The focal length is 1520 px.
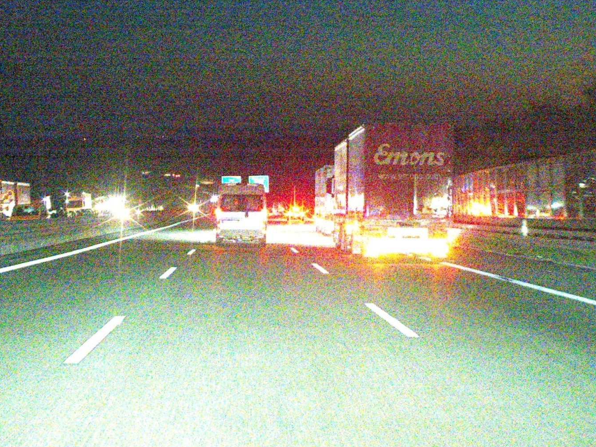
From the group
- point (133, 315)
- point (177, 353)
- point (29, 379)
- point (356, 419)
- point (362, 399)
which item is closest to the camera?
point (356, 419)

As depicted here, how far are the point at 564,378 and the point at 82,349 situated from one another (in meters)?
5.33

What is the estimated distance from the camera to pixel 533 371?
14.7 m

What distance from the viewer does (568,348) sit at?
1726 centimetres

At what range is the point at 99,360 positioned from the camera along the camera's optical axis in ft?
50.4

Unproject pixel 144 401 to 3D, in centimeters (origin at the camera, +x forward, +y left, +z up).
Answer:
(1203, 122, -141)

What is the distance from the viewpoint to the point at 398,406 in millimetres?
11933

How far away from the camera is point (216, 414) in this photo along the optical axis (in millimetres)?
11344

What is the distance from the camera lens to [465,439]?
404 inches

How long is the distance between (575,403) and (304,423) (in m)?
2.65

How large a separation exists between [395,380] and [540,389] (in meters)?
1.31

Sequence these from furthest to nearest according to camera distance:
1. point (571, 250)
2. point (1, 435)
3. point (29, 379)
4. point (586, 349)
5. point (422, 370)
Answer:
1. point (571, 250)
2. point (586, 349)
3. point (422, 370)
4. point (29, 379)
5. point (1, 435)

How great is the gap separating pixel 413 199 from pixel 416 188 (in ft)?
1.01

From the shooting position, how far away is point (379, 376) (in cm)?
1414

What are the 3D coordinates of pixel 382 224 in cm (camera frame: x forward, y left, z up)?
(4276, -238, -4)

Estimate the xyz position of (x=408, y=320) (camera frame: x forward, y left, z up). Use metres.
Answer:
(21.34, -1.55, -1.34)

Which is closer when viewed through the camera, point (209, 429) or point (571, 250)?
point (209, 429)

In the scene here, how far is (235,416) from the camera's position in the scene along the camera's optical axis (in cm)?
1120

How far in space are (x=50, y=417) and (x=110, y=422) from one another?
0.49 m

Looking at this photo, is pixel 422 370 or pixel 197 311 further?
pixel 197 311

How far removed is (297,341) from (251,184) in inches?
1617

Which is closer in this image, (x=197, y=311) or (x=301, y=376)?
(x=301, y=376)

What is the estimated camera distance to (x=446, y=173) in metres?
42.2
